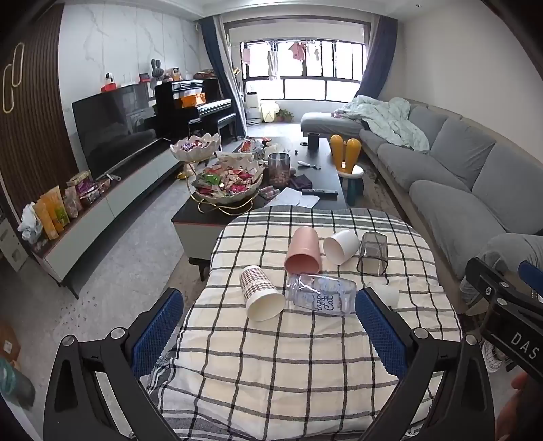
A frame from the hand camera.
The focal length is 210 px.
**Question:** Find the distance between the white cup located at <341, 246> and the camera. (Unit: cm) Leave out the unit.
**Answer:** 42

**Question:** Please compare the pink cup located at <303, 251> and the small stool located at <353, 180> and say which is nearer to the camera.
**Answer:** pink cup

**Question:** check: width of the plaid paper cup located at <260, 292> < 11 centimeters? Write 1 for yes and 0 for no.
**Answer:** 1

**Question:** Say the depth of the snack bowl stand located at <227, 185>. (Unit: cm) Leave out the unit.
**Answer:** 78

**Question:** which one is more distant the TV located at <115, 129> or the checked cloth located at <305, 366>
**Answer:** TV

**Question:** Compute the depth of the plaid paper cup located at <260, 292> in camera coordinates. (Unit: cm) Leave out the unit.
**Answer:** 34

